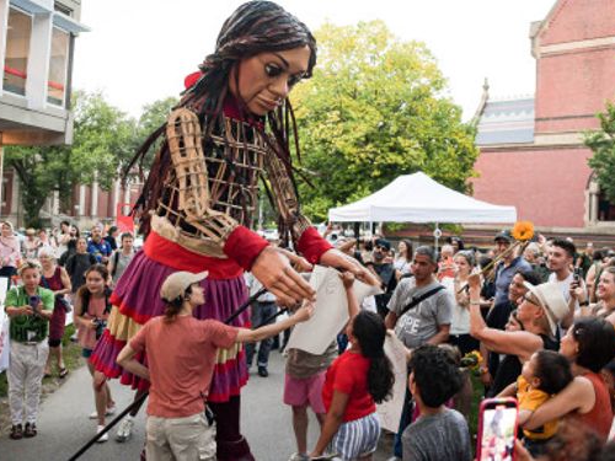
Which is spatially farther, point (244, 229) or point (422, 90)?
point (422, 90)

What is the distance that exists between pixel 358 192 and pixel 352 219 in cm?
1181

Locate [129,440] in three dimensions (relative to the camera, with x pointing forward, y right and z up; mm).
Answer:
(5623, -1619, -1915)

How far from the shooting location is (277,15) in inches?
107

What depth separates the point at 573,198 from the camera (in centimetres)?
3229

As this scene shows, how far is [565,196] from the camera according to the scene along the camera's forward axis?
32.5m

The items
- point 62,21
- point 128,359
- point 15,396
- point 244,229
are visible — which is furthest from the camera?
point 62,21

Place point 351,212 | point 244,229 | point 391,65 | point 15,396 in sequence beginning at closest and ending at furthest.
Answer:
point 244,229
point 15,396
point 351,212
point 391,65

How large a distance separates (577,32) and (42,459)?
3400cm

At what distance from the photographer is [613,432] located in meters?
2.68

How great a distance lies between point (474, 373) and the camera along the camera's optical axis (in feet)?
24.6

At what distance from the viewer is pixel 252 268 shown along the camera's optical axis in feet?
7.73

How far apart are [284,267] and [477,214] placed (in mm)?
9200

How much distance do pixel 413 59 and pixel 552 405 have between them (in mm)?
23062

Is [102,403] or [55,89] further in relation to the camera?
[55,89]

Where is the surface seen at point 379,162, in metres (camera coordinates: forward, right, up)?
(23.70, 2.74, 2.58)

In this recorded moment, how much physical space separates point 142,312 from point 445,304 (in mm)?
3141

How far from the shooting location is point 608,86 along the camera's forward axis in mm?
31796

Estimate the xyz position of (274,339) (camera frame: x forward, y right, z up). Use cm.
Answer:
(982, -52, -173)

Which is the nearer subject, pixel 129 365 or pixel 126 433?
pixel 129 365

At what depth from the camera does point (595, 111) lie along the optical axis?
31691 millimetres

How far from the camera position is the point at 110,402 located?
20.5 ft

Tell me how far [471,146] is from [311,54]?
24.5 meters
